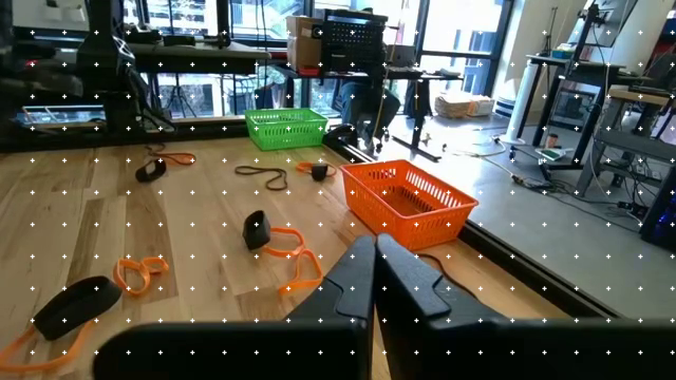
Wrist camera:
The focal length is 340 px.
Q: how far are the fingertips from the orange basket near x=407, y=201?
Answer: About 39.5 cm
